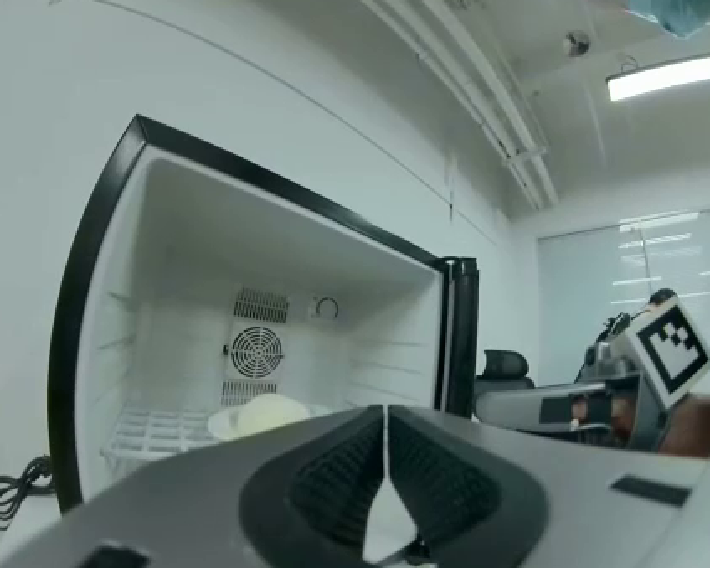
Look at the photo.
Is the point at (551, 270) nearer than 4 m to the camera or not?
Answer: Yep.
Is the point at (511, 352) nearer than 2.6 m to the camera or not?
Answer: Yep.
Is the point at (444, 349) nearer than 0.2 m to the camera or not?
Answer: Nope.
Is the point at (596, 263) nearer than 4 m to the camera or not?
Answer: Yep.
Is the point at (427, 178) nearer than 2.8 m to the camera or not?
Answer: Yep.
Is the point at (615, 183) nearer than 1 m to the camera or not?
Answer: Nope.
